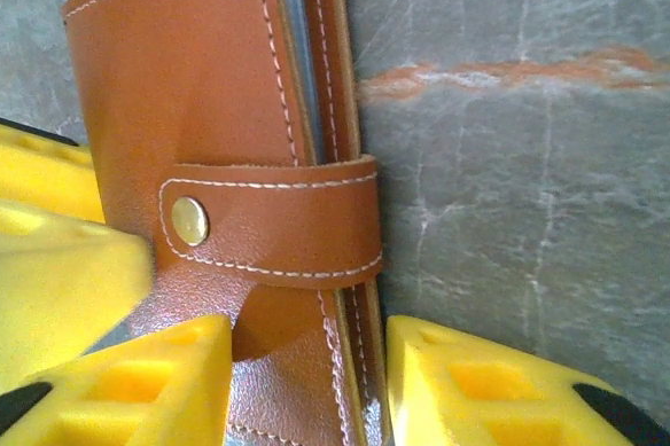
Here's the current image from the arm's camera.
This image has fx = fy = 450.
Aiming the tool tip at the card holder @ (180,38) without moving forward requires 1 in to the left and 2 in up.
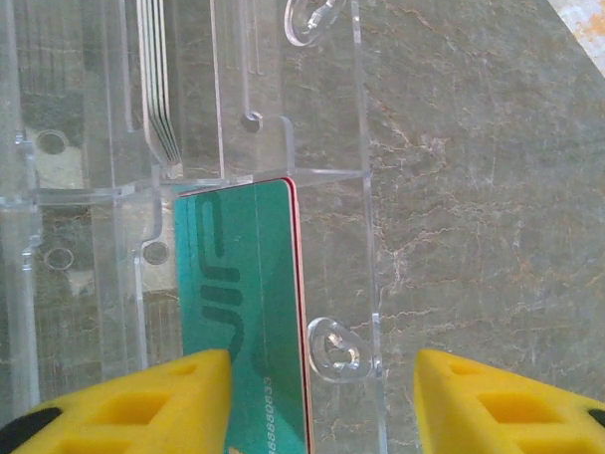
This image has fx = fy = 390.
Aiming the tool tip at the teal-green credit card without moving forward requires 1 in to the left and 1 in up.
